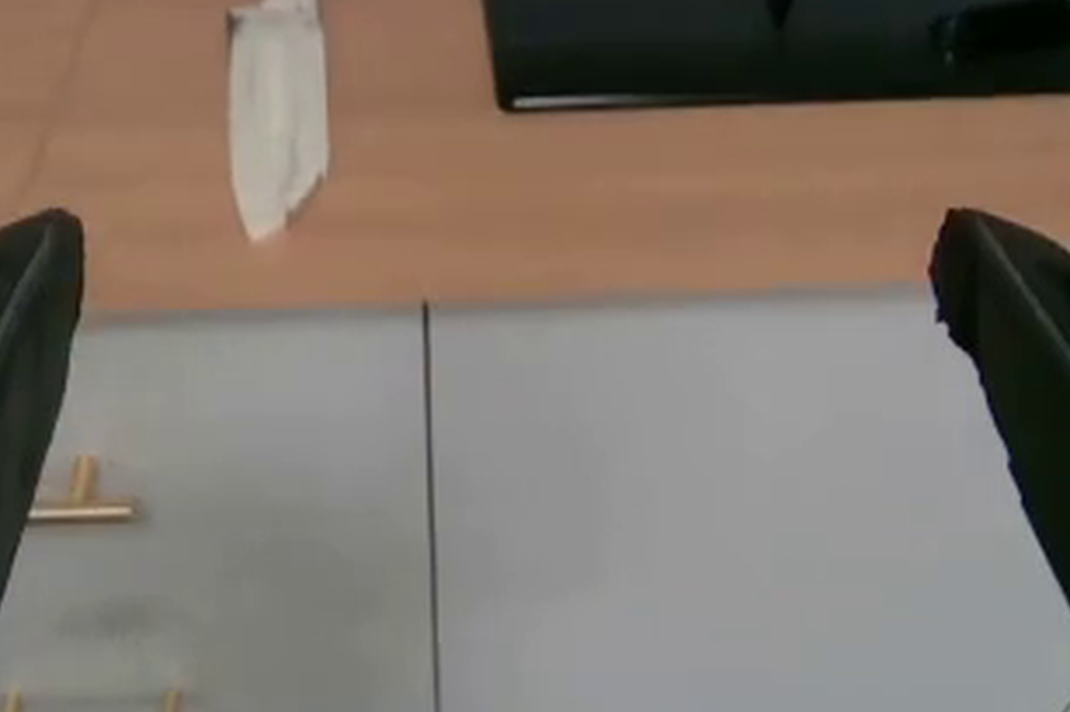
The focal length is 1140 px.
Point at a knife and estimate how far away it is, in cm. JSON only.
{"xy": [272, 60], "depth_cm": 49.3}
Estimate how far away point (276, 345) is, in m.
0.48
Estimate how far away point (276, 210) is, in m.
0.44
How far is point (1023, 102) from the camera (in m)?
0.48
